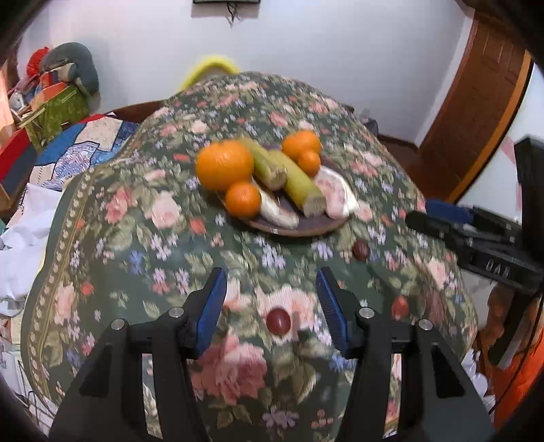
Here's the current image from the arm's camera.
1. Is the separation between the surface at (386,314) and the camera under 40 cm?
Yes
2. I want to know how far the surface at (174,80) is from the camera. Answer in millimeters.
1068
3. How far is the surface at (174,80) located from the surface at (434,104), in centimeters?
239.5
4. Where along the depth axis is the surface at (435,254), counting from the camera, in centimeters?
27.3
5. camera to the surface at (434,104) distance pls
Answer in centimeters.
144.5
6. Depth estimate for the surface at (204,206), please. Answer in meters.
0.235
